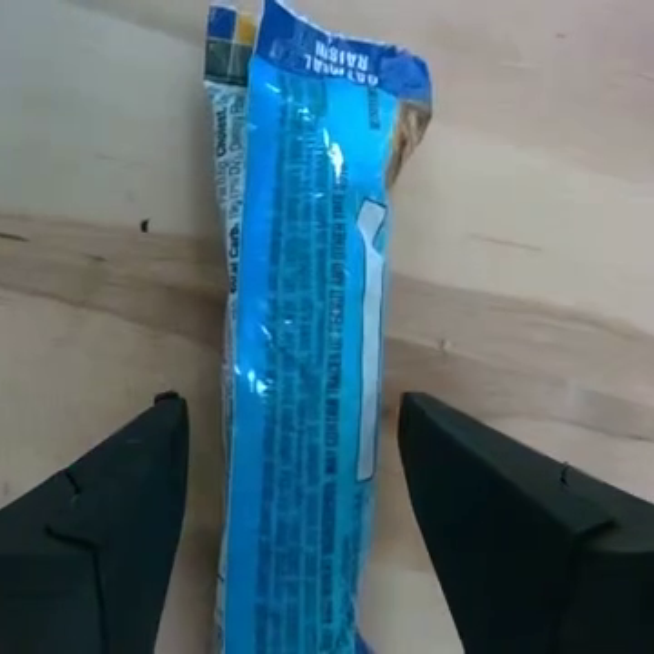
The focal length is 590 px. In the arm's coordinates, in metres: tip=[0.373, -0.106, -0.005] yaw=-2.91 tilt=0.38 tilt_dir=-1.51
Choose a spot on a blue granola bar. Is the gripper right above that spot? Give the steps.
Blue granola bar: at (307, 311)
Spot straight below the gripper: (308, 425)
Gap right in the picture ≈ -0.002 m
Gap up in the picture ≈ 0.020 m
Picture right, in the arm's axes = (cos(yaw), sin(yaw)) = (cos(-2.91), sin(-2.91)) = (-0.973, -0.230)
Picture up, in the arm's axes = (-sin(yaw), cos(yaw)) = (0.230, -0.973)
Move = gap right × picture right + gap up × picture up = -0.002 × (-0.973, -0.230) + 0.020 × (0.230, -0.973) = (0.007, -0.019) m
New position = tip + move = (0.373, -0.106) + (0.007, -0.019) = (0.380, -0.125) m
Length of the move = √(0.007² + (-0.019)²) = 0.02025 m
Lined up (within 0.02 m)? 0.02025 ≥ 0.02, so no
